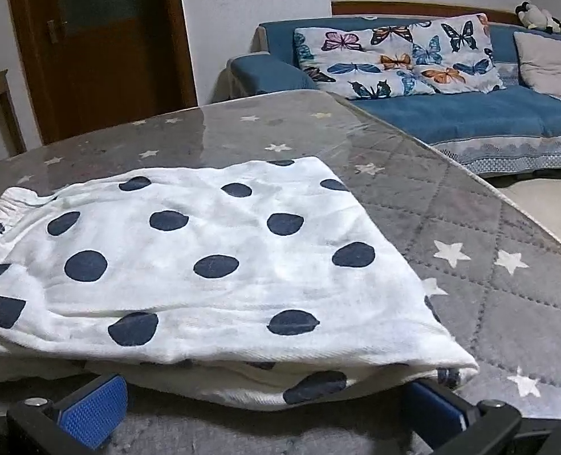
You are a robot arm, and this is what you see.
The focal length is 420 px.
Operator: Point to the wooden door, then give the depth in inches.
Robot: (98, 11), 78 inches
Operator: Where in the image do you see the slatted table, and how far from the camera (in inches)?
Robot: I don't see any slatted table in this image.
